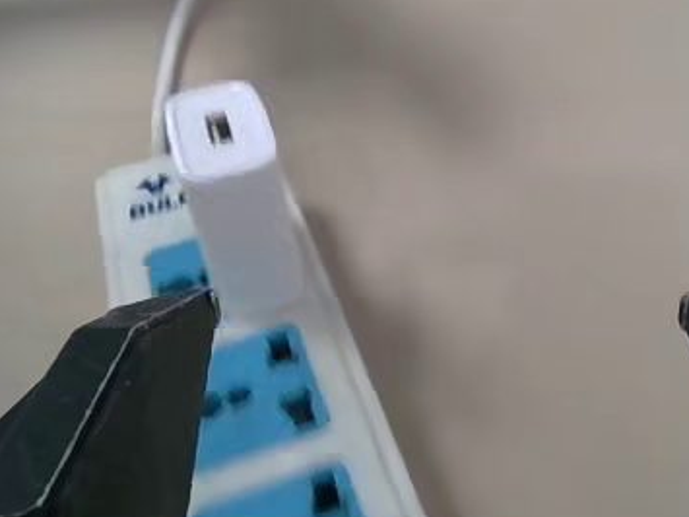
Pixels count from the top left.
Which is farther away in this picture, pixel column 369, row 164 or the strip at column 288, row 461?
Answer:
pixel column 369, row 164
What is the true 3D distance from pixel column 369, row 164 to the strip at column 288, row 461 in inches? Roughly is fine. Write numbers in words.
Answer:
six inches
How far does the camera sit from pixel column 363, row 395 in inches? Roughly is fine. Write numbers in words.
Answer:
eight inches
